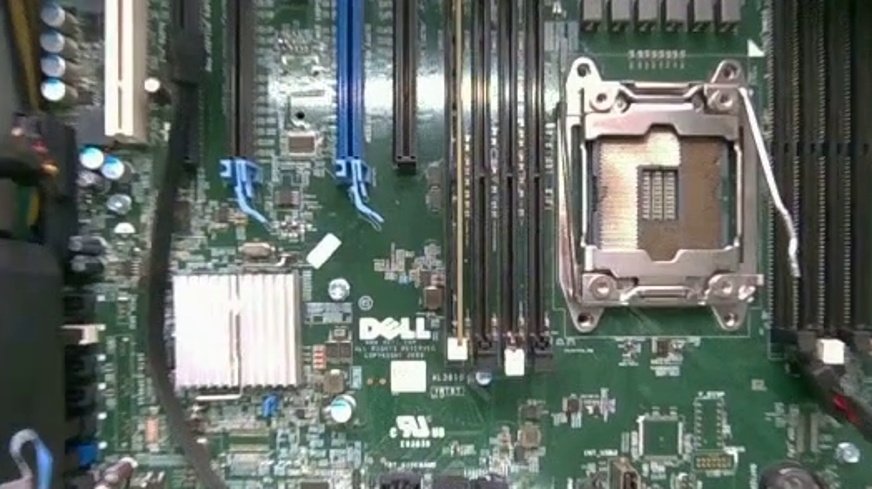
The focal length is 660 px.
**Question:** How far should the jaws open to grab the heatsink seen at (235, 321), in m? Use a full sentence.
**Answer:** A gripper closing on the heatsink seen at (235, 321) needs an opening of about 0.045 metres.

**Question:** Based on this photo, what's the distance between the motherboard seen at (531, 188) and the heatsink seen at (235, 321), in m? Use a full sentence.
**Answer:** The motherboard seen at (531, 188) and the heatsink seen at (235, 321) are 0.119 metres apart.

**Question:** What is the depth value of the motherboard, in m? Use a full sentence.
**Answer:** Measured from the camera, the motherboard is 0.243 metres away.

